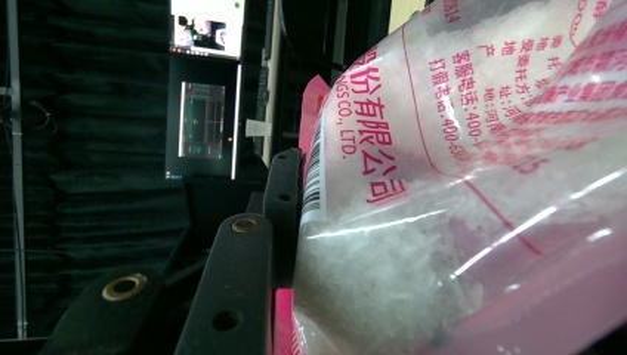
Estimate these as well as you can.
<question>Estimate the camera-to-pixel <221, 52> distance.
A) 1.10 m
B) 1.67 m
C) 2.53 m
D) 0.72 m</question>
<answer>B)</answer>
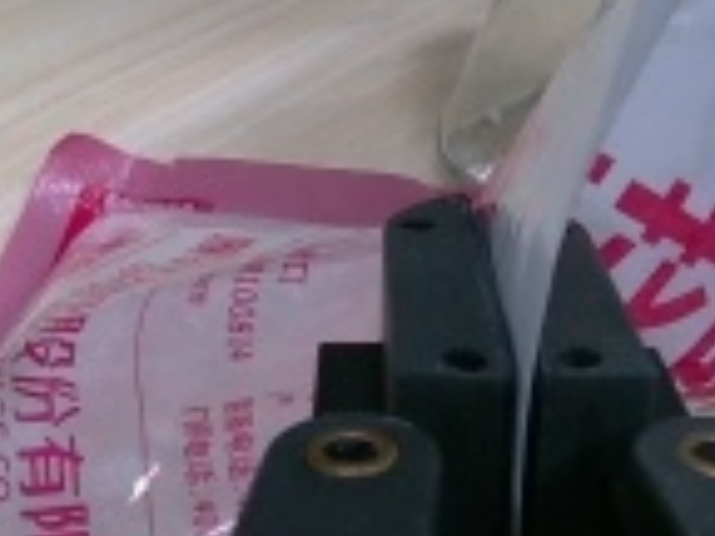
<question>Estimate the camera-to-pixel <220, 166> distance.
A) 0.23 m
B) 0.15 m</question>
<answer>A)</answer>
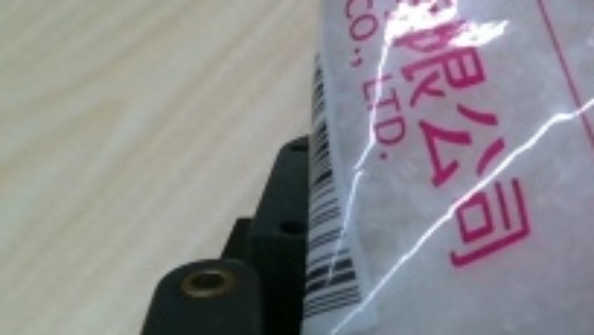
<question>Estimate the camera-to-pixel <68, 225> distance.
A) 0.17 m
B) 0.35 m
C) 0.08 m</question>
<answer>A)</answer>
